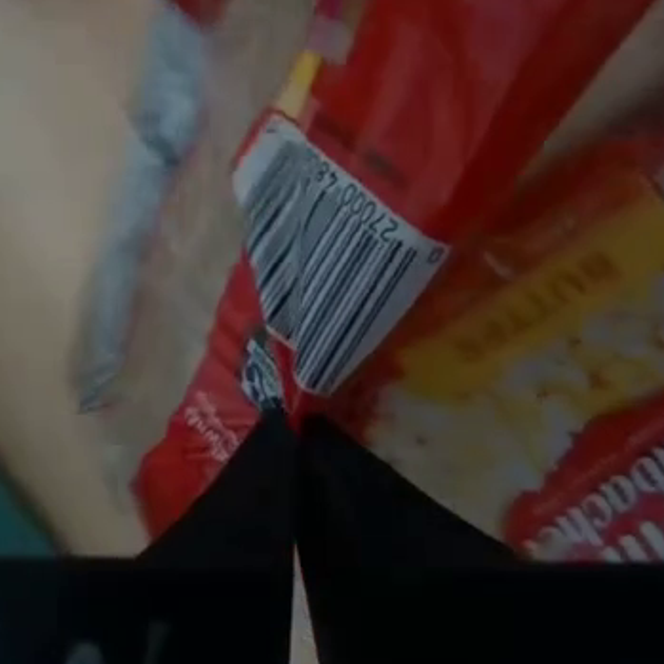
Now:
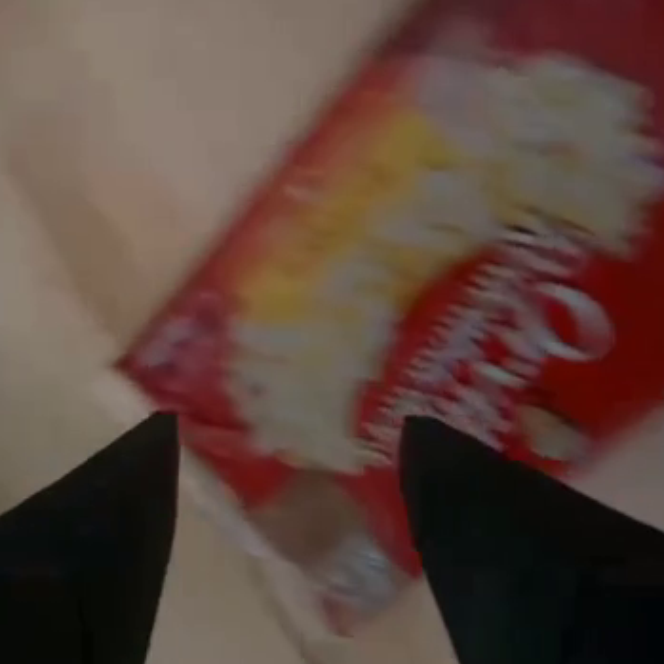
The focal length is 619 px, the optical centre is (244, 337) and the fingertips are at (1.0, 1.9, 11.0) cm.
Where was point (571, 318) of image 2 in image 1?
out of view
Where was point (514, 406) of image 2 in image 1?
out of view
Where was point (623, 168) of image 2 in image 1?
out of view
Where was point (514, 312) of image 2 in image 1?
out of view
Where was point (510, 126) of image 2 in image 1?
out of view
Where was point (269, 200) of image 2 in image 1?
[465, 263]
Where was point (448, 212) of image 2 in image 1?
out of view
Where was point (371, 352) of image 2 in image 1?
[545, 463]
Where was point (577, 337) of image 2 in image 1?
out of view
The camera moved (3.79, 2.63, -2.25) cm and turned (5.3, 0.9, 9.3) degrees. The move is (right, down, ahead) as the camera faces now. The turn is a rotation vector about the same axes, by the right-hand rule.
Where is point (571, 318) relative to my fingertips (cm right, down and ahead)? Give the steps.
In image 1: out of view, so can't triangulate
Estimated depth ~ 14.3 cm
Right of the camera = (x - centre x) * depth / focal length = (571 - 244) * 14.3 / 619 = 7.6 cm
Down from the camera = (y - centre y) * depth / focal length = (318 - 337) * 14.3 / 619 = -0.4 cm
Offset = (right, down, depth) - fingertips = (7.6, -0.4, 14.3) - (1.0, 1.9, 11.0) = (6.6, -2.3, 3.3) cm
If I closed now, would that point be between the fingertips? no
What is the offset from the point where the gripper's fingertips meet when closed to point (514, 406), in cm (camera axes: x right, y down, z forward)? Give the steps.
In image 1: out of view, so can't triangulate
Estimated depth ~ 15.0 cm
Right of the camera = (x - centre x) * depth / focal length = (514 - 244) * 15.0 / 619 = 6.5 cm
Down from the camera = (y - centre y) * depth / focal length = (406 - 337) * 15.0 / 619 = 1.7 cm
Offset = (right, down, depth) - fingertips = (6.5, 1.7, 15.0) - (1.0, 1.9, 11.0) = (5.5, -0.2, 4.0) cm
If I closed now, would that point be between the fingertips? no
